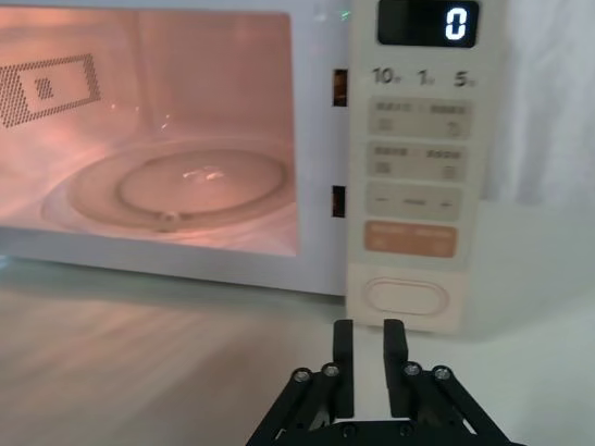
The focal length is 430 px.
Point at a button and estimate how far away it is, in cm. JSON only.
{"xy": [405, 296], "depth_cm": 28.6}
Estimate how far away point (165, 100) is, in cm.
60.9
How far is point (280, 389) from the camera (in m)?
0.27
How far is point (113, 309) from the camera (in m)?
0.33
